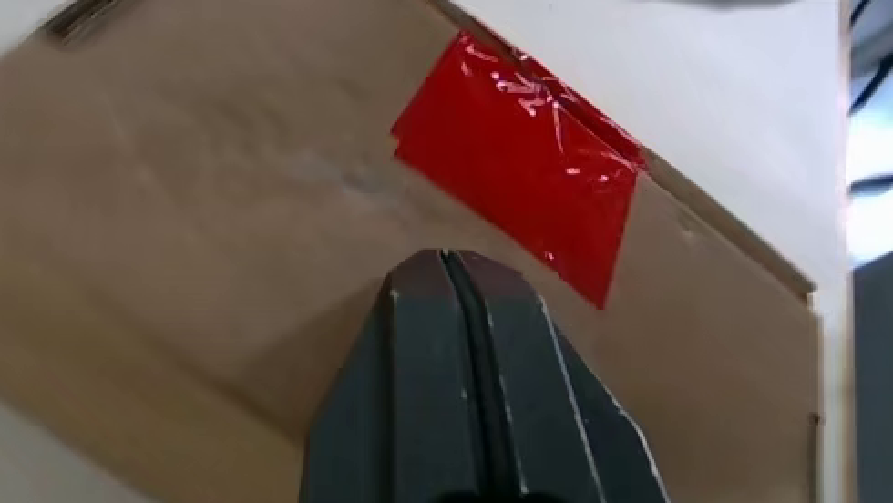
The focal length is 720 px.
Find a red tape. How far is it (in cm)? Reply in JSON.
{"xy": [492, 126], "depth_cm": 12.8}
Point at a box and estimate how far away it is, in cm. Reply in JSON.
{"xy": [144, 226], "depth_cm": 9.0}
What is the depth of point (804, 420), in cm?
12.7
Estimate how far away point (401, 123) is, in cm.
11.9
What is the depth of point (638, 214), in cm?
13.2
